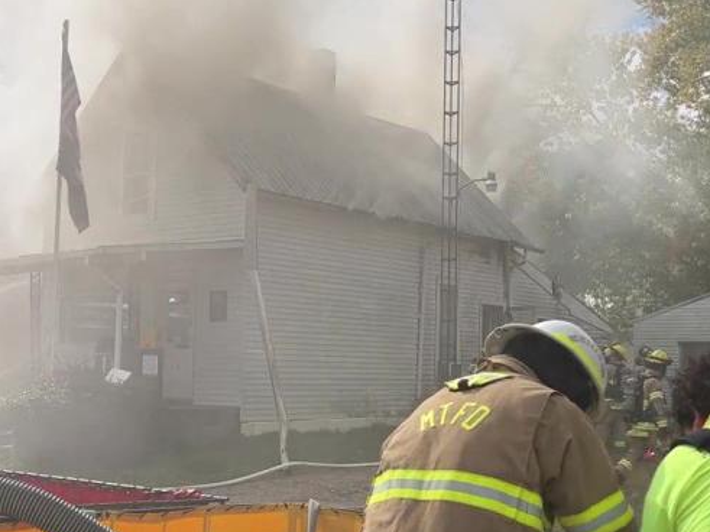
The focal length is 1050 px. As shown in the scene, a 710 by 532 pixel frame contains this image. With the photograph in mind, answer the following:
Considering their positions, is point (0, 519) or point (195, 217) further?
point (195, 217)

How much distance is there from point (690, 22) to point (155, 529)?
28292 mm

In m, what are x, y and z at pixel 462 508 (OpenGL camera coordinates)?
(0.25, -0.56, -2.43)

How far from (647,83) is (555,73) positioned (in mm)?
5117

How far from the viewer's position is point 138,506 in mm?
7104

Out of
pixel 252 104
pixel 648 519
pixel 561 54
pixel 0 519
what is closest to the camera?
pixel 648 519

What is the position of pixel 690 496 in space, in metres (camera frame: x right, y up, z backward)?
(0.76, -0.53, -2.44)

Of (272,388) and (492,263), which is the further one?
(492,263)

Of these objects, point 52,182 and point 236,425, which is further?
point 52,182

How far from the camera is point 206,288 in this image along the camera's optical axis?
1790 cm

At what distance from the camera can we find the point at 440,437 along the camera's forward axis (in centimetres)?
258

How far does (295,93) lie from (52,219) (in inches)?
235

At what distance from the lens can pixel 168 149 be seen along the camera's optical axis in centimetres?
1901

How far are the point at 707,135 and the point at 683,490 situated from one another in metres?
30.7

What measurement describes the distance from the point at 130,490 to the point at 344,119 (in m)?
16.5

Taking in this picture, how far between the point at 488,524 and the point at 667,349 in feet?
70.2

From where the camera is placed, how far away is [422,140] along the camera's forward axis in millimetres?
25557

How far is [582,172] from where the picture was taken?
38.0 meters

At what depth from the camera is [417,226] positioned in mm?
21002

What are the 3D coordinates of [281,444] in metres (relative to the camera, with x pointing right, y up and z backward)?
(-1.08, -2.62, -15.35)

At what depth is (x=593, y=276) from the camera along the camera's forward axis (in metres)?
38.1

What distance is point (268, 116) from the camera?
2073 cm

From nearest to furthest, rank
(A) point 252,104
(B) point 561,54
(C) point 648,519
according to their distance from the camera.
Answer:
(C) point 648,519
(A) point 252,104
(B) point 561,54
